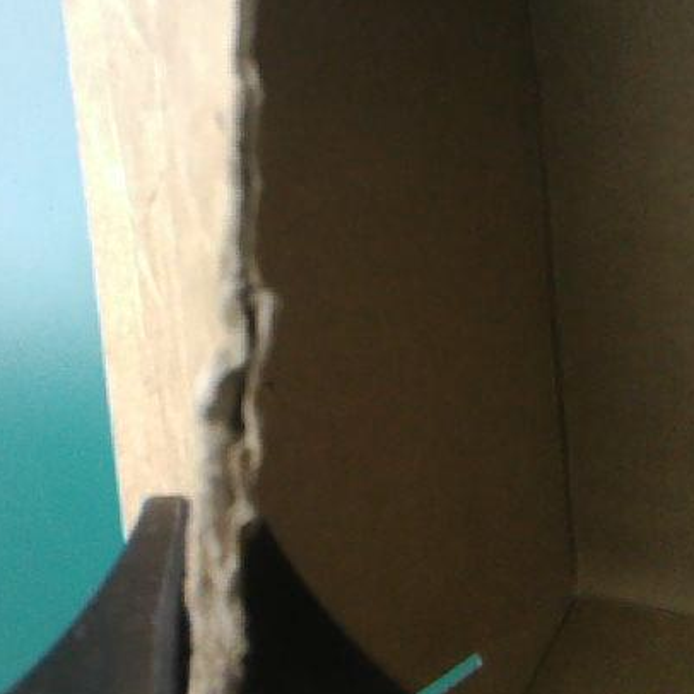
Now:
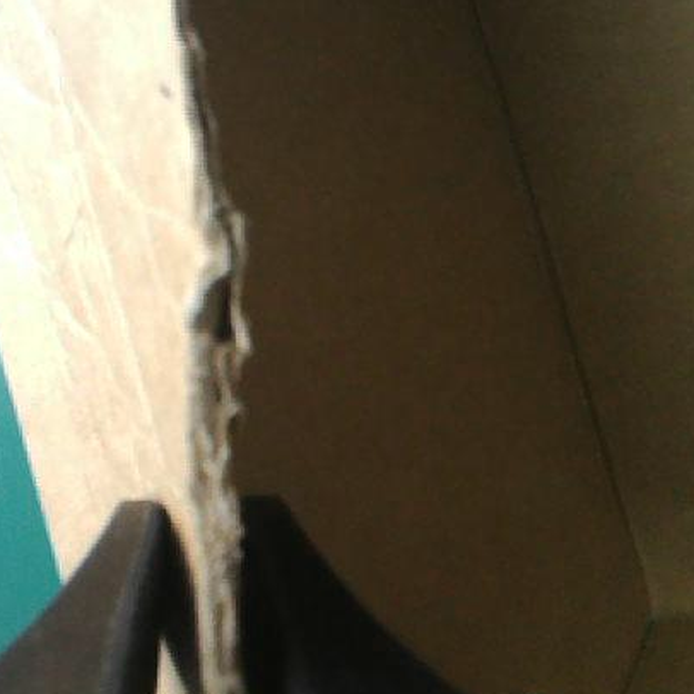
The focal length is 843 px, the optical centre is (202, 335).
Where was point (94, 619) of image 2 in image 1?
on the gripper
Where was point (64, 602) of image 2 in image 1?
on the gripper
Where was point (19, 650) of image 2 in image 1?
on the gripper
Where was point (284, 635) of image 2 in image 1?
on the gripper
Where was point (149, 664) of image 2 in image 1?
on the gripper
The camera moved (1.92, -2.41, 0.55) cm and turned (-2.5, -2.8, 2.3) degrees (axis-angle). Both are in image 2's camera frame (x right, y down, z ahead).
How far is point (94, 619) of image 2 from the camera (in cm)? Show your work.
In image 1: it moves with the camera, so can't triangulate
Estimated depth ≈ 8.4 cm
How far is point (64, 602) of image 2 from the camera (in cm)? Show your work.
In image 1: it moves with the camera, so can't triangulate
Estimated depth ≈ 8.7 cm
